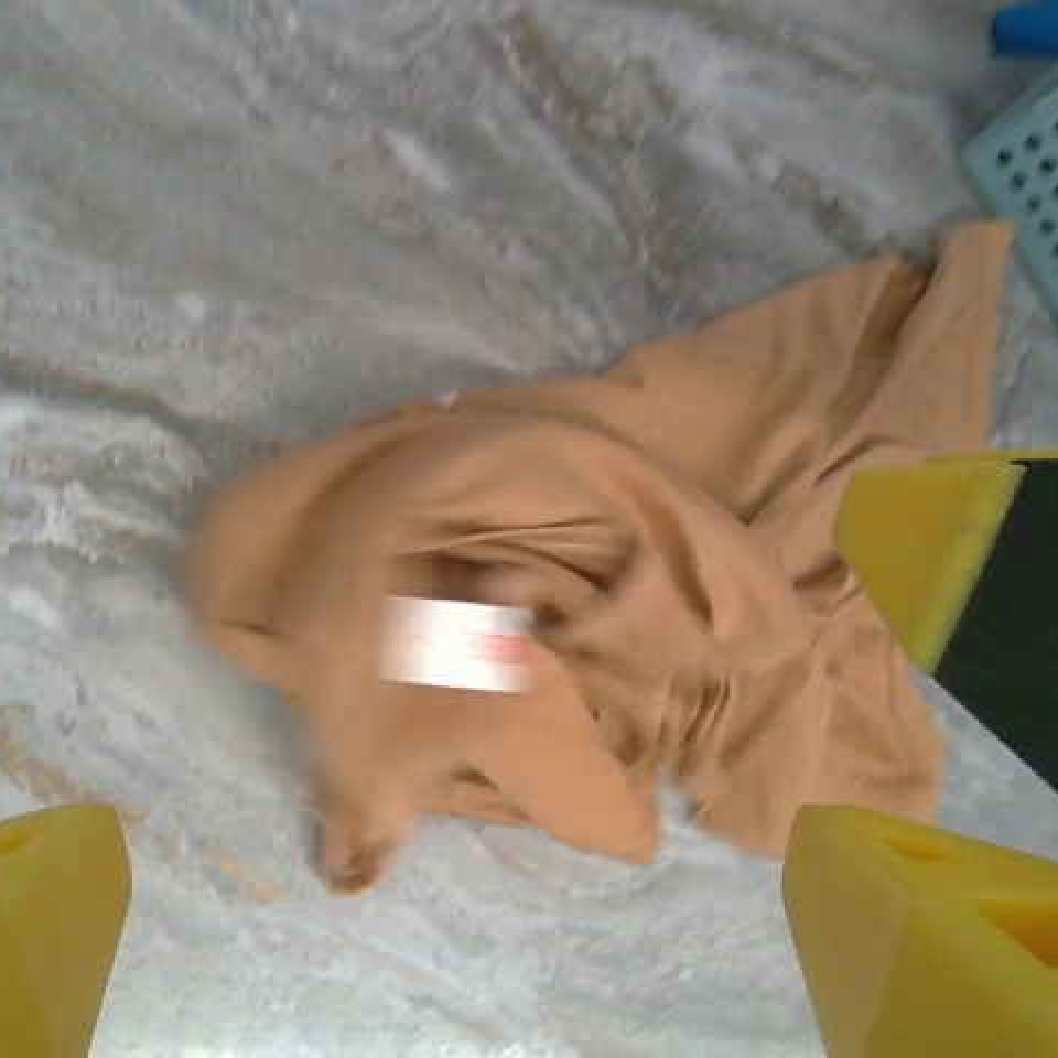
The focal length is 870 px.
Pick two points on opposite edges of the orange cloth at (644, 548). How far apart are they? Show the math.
Real size ≈ 19.7 cm
Edges: (587, 377), (743, 845)
Apparent size = √((743 - 587)² + (845 - 377)²) = 493 px
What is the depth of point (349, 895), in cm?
28.8
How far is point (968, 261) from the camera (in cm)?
45.4
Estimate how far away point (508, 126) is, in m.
0.37
